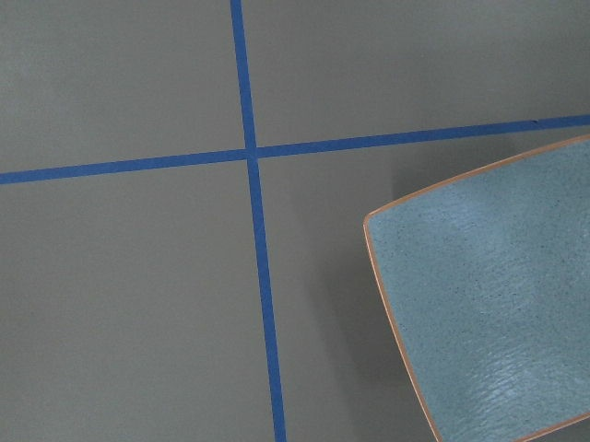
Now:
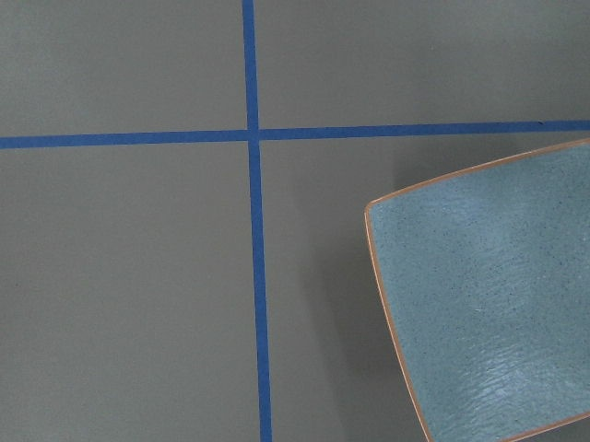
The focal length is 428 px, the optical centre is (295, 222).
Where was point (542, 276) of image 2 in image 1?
[545, 275]
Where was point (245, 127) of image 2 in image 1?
[243, 146]
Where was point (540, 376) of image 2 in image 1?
[549, 374]
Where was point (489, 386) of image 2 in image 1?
[498, 387]
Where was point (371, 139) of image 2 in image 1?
[367, 149]
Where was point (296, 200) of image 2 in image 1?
[297, 214]
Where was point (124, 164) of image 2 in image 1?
[128, 190]
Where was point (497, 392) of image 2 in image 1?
[506, 393]
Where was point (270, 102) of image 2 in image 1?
[266, 120]
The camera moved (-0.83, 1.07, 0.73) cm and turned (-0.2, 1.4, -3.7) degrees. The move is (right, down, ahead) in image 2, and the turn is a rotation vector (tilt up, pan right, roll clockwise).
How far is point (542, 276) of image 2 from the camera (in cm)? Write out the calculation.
Match in image 1: (545, 275)
Lens distortion: small
Without the rotation = (545, 275) rotated by (0.2, -1.4, 3.7) degrees = (527, 288)
Parallax in x = 527 - 542 = -15 px
Pixels from centre = 527 - 295 = 232 px
Depth = (focal length · move right - pixels from centre · move ahead) / parallax = (428 · (-0.83) - 232 · 0.73) / (-15) = (-355.24 - 169.36) / (-15) = -524.6 / (-15) = 35.0 cm
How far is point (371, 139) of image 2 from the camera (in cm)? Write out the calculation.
Match in image 1: (367, 149)
Lens distortion: small
Without the rotation = (367, 149) rotated by (0.2, -1.4, 3.7) degrees = (361, 152)
Parallax in y = 152 - 139 = 13 px
Pixels from centre = 152 - 222 = -70 px
Depth = (focal length · move down - pixels from centre · move ahead) / parallax = (428 · 1.07 - (-70) · 0.73) / 13 = (457.96 - (-51.1)) / 13 = 509.06 / 13 = 39.2 cm
